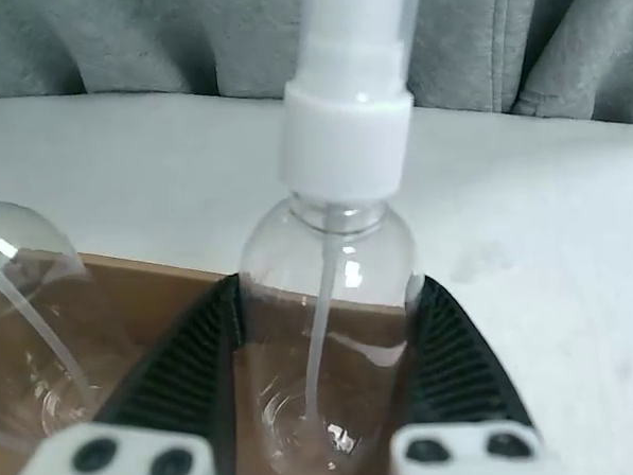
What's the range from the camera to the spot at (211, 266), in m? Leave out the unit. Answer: 0.239
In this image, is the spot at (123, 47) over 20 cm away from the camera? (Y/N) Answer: Y
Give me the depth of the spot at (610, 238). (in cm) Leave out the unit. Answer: 23.3
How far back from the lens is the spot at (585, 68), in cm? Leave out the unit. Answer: 26.8
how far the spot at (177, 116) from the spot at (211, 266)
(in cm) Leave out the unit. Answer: 14.6
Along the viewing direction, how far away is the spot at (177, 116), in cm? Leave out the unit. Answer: 33.7
